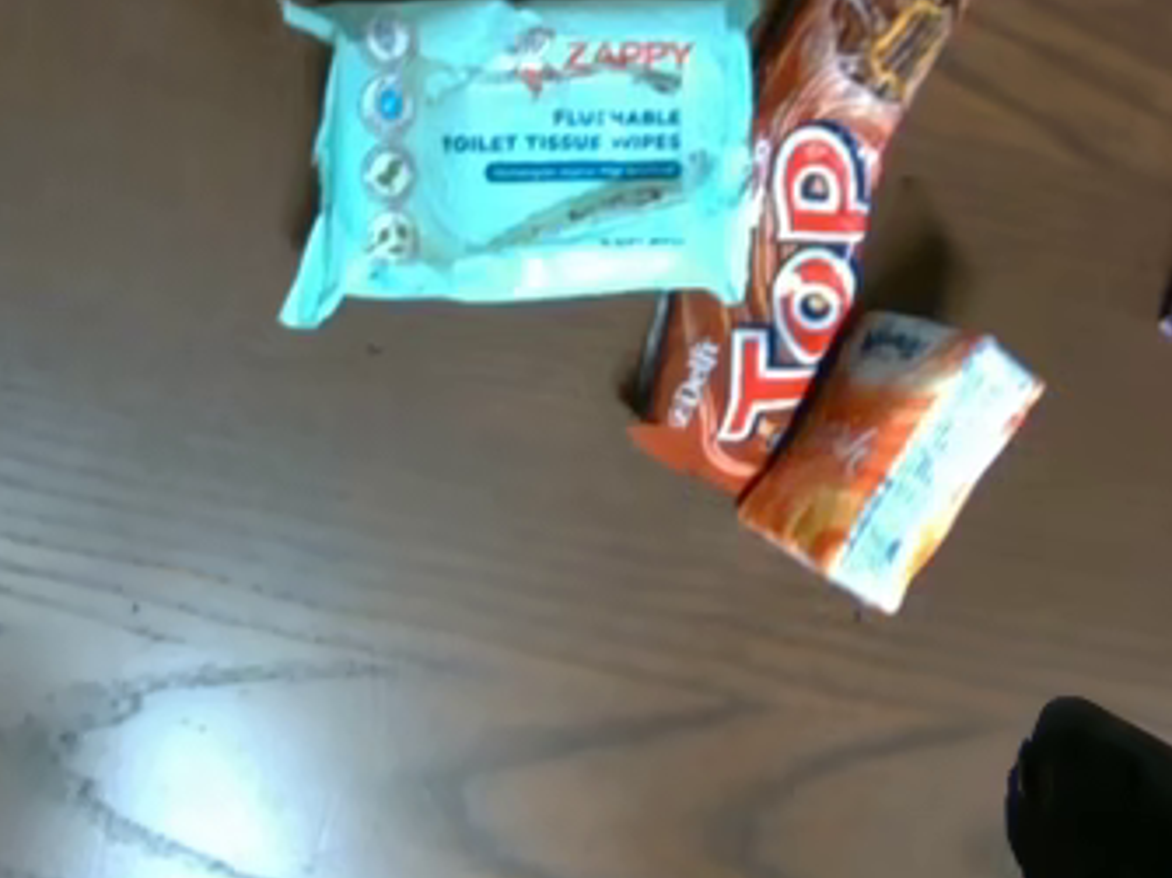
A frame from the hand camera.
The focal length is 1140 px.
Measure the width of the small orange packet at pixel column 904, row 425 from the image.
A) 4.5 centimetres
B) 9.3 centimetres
A
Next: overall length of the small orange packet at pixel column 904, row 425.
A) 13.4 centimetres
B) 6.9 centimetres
B
